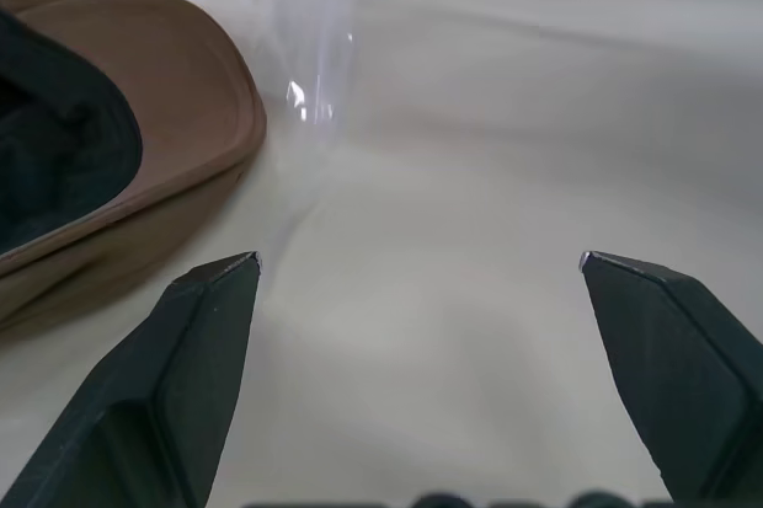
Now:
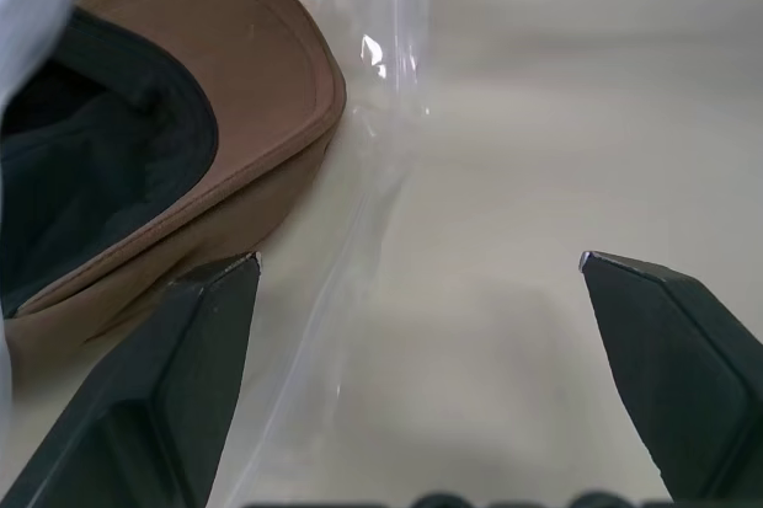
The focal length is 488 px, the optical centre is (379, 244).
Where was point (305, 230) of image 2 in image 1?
[201, 251]
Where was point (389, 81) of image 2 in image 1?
[308, 121]
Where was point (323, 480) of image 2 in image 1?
hidden
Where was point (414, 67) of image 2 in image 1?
[328, 110]
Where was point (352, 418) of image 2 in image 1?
hidden
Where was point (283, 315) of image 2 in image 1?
hidden
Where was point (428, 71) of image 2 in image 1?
[340, 116]
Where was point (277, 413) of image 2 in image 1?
hidden
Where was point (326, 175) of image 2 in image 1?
[230, 202]
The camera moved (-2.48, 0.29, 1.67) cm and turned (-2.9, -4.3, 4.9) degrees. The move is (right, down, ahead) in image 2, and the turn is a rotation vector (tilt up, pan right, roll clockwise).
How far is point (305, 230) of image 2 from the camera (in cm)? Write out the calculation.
Same point in image 1: (201, 251)
Lens distortion: small
Without the rotation = (201, 251) rotated by (2.9, 4.3, -4.9) degrees = (242, 240)
Disparity in x = 242 − 305 = -63 px
Pixels from centre = 242 − 379 = -137 px
Depth = (focal length × move right − pixels from centre × move ahead) / disparity = (488 × (-2.48) − (-137) × 1.67) / (-63) = (-1210.24 − (-228.79)) / (-63) = -981.45 / (-63) = 15.6 cm
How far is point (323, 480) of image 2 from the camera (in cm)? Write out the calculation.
Same point in image 1: hidden, so can't triangulate
Estimated depth ≈ 11.4 cm
